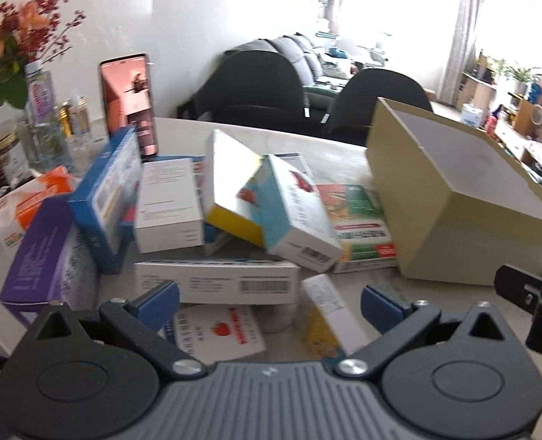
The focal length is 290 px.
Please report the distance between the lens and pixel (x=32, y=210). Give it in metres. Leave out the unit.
0.258

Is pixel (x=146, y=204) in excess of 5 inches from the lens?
Yes.

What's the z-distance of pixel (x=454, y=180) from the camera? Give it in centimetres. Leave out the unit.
47.7

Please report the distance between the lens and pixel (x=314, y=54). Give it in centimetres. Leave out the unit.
254.0

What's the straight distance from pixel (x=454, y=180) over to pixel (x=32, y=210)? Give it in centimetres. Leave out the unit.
69.7

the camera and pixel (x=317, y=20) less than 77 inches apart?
No.

